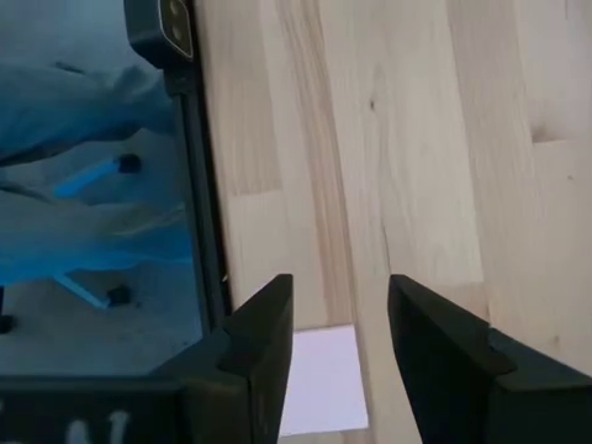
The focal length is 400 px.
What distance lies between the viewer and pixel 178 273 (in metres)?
1.132

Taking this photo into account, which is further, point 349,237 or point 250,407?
point 349,237

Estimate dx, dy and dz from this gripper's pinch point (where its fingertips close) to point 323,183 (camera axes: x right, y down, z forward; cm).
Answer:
(0.8, -4.8, 19.4)

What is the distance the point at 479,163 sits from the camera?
289mm

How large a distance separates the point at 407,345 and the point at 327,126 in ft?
0.757

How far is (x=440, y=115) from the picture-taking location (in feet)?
0.957

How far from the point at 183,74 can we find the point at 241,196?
0.102m

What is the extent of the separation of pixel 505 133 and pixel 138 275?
1.078 meters

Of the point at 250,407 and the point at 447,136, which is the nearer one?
the point at 250,407

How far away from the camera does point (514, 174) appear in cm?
28.6

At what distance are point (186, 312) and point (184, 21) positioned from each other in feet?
3.129

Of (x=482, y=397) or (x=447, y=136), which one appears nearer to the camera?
(x=482, y=397)

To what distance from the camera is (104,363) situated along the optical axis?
3.853ft

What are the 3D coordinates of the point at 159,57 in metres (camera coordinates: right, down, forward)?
(-0.095, -0.115, 0.278)

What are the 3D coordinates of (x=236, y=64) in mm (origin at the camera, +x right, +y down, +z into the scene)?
(-47, -123, 311)

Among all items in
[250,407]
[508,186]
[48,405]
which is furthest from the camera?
[508,186]

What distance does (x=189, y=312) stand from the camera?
3.702ft

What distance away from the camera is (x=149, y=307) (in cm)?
114.9

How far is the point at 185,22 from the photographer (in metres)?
0.299

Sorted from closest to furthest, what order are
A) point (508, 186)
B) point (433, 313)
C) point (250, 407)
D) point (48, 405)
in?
point (48, 405) → point (250, 407) → point (433, 313) → point (508, 186)

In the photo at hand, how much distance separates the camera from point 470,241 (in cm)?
29.1

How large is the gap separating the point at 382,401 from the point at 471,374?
26.0 centimetres

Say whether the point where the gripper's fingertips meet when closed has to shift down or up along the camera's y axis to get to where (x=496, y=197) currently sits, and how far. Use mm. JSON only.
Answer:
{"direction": "up", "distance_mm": 36}

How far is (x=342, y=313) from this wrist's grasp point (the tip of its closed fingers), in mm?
202

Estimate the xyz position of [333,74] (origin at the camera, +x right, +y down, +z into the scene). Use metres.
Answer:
(0.029, -0.112, 0.301)

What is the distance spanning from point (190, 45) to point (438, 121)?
0.192m

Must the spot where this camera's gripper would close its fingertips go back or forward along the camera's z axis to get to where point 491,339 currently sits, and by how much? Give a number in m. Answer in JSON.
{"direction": "back", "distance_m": 0.042}
